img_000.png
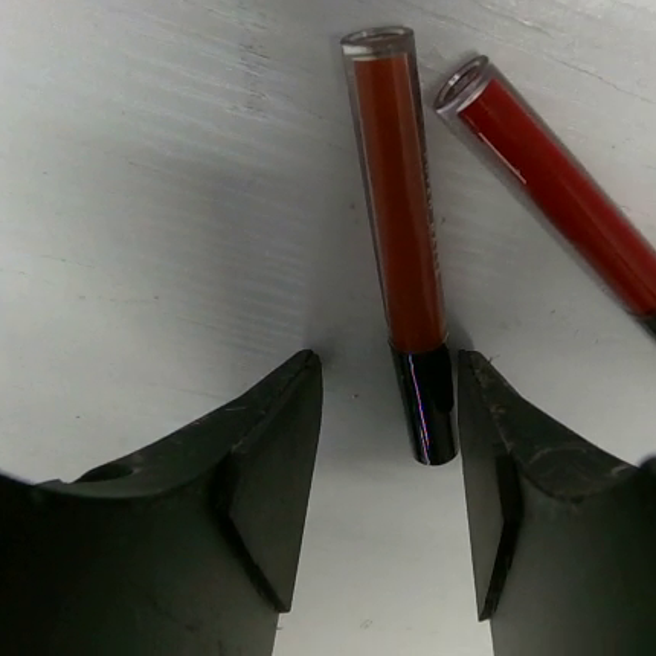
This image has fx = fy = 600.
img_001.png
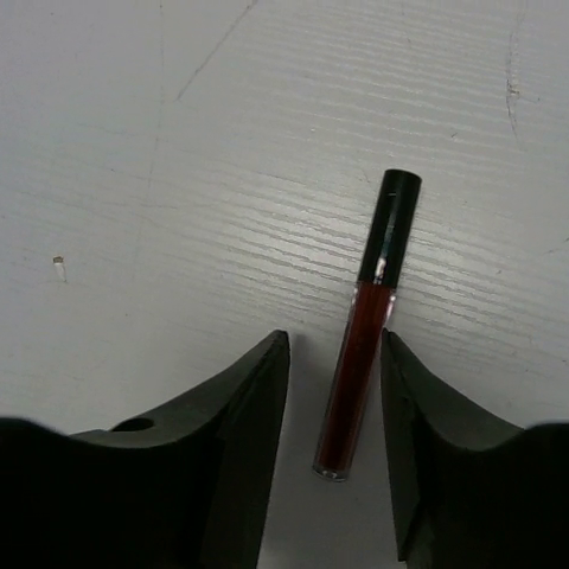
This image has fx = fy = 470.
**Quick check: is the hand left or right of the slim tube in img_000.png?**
left

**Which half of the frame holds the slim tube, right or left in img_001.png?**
right

